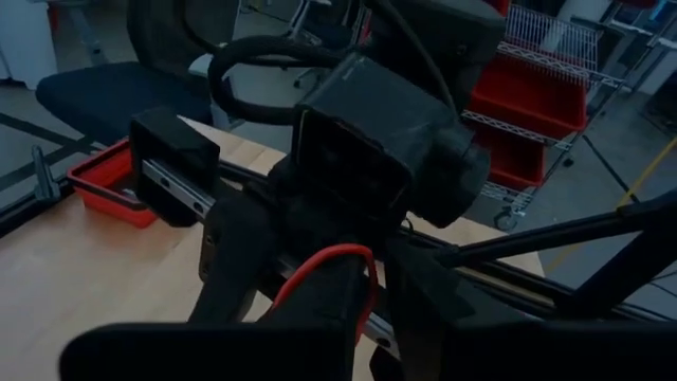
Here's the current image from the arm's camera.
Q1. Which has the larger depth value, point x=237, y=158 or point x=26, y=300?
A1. point x=237, y=158

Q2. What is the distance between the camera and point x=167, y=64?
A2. 1.36 metres

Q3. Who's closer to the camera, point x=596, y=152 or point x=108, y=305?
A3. point x=108, y=305

